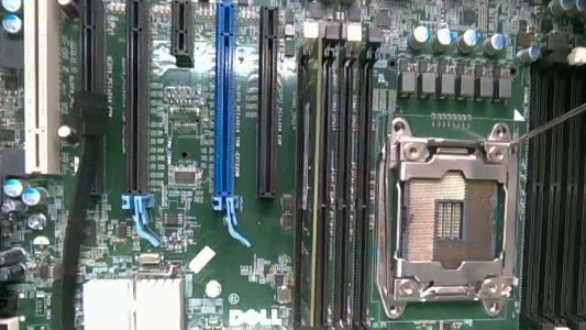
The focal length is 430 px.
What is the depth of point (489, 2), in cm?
22.9
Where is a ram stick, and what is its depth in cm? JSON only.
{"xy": [307, 183], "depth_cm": 21.9}
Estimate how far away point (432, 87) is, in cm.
22.0
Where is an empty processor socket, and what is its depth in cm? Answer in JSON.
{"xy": [448, 210], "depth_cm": 22.8}
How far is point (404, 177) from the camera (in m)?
0.221
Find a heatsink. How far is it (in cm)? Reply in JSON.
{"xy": [133, 319], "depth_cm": 20.6}
